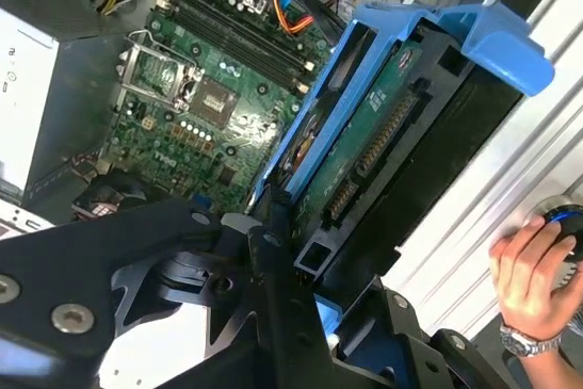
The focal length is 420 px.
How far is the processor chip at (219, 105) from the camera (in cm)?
43.0
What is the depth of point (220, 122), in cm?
45.1
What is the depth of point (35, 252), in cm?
7.7
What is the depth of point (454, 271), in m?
0.54
